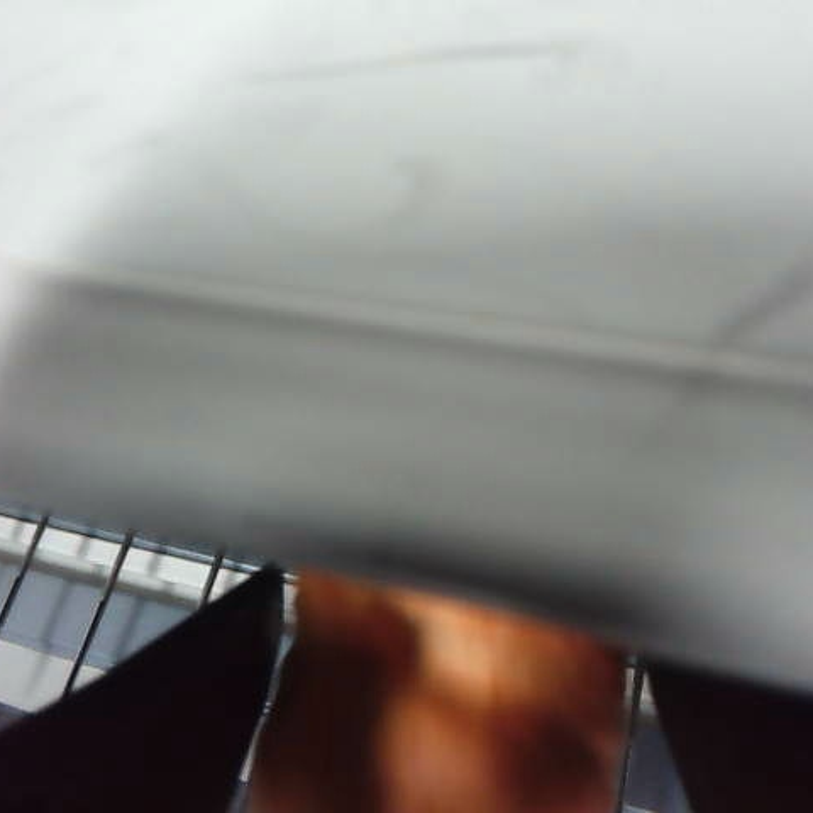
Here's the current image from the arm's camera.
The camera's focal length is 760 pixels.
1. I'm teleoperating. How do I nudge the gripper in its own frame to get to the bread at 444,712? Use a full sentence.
In gripper coordinates, the offset from the fingertips to the bread at 444,712 is 3 millimetres left, 6 millimetres down and 21 millimetres back.
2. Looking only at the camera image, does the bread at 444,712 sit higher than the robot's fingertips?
No.
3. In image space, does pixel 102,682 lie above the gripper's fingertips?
No.
